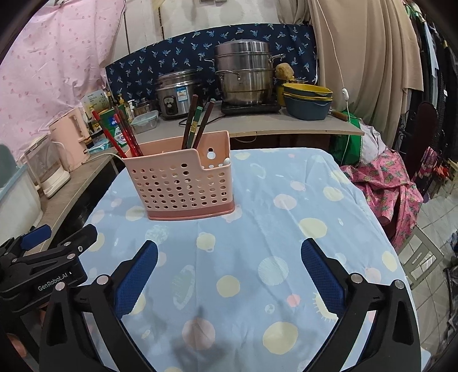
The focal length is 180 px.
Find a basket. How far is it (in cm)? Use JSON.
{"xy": [174, 186], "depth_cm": 29.3}
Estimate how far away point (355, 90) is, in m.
0.802
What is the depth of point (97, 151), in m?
0.634
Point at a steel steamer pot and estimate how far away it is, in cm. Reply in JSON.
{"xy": [244, 63], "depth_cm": 61.3}
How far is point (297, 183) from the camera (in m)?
0.392
